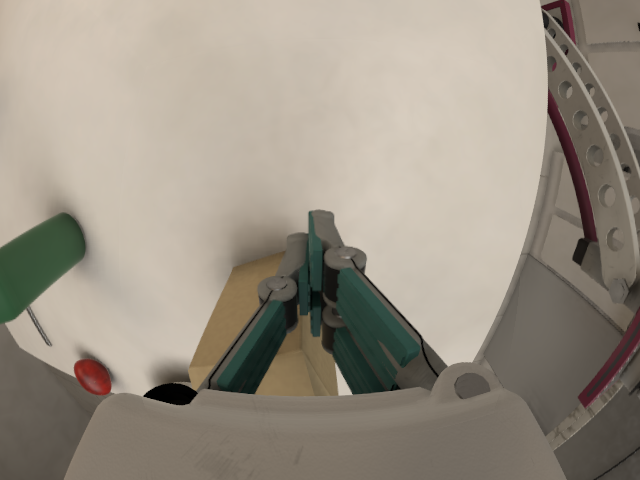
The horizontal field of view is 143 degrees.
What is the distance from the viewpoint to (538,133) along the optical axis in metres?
0.199

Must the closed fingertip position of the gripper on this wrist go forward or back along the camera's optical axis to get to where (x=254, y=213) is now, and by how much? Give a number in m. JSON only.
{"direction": "forward", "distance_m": 0.099}

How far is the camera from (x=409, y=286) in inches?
10.64

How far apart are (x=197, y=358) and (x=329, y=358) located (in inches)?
3.79

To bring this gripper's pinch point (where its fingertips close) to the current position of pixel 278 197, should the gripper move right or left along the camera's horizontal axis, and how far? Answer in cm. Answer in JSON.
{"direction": "left", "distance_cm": 3.2}

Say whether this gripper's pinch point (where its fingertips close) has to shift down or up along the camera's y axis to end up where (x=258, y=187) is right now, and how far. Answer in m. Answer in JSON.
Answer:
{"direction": "up", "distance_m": 0.057}

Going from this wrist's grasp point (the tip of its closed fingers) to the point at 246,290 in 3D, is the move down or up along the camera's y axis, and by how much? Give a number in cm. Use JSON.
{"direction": "down", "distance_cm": 3.0}

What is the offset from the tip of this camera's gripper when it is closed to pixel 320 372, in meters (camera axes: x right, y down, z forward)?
(0.005, 0.071, 0.014)

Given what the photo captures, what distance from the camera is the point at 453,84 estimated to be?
0.184m

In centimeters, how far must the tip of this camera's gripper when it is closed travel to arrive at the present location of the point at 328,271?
4.4

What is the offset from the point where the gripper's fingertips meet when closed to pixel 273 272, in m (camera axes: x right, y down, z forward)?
(-0.034, 0.017, 0.082)

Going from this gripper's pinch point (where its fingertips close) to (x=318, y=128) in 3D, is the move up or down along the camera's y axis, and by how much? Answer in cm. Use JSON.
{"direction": "up", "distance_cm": 10.4}

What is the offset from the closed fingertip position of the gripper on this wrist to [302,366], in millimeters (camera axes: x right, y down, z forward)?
(-4, 55, -8)

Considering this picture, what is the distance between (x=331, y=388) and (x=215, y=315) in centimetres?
10.1

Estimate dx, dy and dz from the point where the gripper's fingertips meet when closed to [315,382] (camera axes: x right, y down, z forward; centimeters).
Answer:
(0.2, 7.2, 0.3)

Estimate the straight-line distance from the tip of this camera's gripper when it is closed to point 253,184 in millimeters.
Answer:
120

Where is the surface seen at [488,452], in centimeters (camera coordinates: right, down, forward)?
(2.5, 3.1, 2.2)

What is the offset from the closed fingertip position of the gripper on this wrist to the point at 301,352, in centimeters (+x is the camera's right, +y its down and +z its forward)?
(-0.5, 4.8, -0.5)

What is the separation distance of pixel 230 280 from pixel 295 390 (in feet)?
0.438

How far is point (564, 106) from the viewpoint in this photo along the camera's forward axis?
239mm
